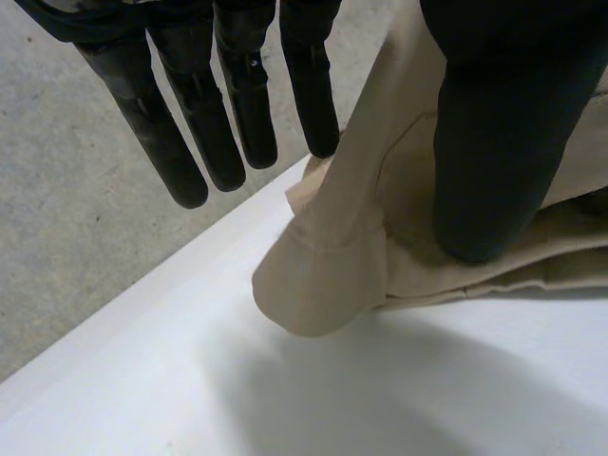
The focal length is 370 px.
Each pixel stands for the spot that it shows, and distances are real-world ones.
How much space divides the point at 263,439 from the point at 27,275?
455 mm

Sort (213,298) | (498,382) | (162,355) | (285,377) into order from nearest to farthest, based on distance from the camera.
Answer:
(498,382)
(285,377)
(162,355)
(213,298)

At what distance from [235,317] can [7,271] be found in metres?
0.37

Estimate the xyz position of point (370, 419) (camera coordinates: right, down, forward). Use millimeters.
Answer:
(24, 69, 136)

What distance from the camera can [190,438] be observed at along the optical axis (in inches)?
7.05

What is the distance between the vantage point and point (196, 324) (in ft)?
0.95

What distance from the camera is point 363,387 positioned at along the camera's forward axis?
151 millimetres

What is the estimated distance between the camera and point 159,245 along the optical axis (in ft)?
1.76

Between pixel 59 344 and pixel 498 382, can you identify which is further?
pixel 59 344

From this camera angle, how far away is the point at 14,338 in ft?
1.52

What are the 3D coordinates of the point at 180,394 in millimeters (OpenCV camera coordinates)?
(-73, 96, 216)

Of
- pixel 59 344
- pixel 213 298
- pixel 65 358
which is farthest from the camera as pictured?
pixel 59 344

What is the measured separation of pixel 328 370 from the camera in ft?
0.56

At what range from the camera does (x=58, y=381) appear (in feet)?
1.15

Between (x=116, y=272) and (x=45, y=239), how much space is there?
3.69 inches

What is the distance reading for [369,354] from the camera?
165 mm

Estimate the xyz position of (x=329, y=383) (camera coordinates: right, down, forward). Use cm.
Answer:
(1.1, 6.6, 16.2)

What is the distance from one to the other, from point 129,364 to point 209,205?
310 millimetres

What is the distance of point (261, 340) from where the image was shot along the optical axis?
0.22 metres

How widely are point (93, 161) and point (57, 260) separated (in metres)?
0.14

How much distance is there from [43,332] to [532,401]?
552mm

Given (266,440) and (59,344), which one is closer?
(266,440)
